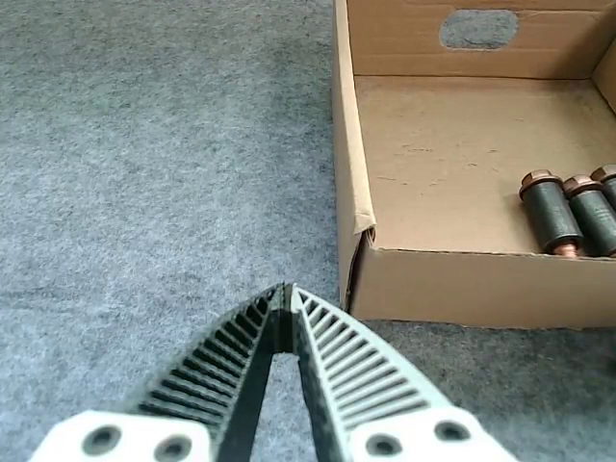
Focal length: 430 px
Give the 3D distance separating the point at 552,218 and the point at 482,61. That's roughly 13.2 cm.
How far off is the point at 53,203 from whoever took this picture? Looks like 23.2 cm.
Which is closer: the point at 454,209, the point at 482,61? The point at 454,209.
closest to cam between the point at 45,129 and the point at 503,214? The point at 503,214 is in front.
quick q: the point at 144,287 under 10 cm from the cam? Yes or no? no
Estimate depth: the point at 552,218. 21.1 cm from the camera.
